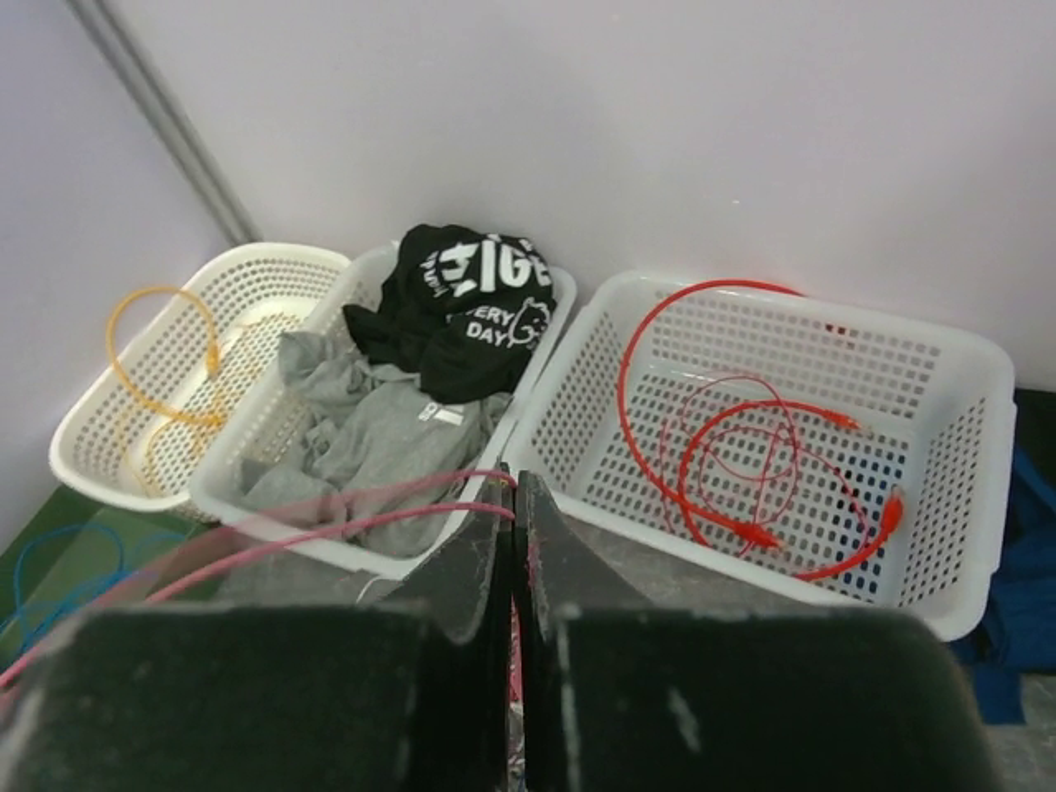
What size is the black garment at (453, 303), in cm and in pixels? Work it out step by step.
True size ≈ 14.7 cm
Endpoints: (415, 372), (493, 235)
Size in pixels = √((493 − 415)² + (372 − 235)²) = 158 px
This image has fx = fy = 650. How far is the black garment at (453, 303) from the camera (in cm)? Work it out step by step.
Distance from the camera = focal length × true size / size in pixels = 650 × 14.7 / 158 = 60.5 cm
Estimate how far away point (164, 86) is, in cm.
68.1
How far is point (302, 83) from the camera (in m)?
0.608
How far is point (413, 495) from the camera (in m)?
0.591
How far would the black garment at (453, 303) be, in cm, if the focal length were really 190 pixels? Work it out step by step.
Distance from the camera = focal length × true size / size in pixels = 190 × 14.7 / 158 = 17.7 cm
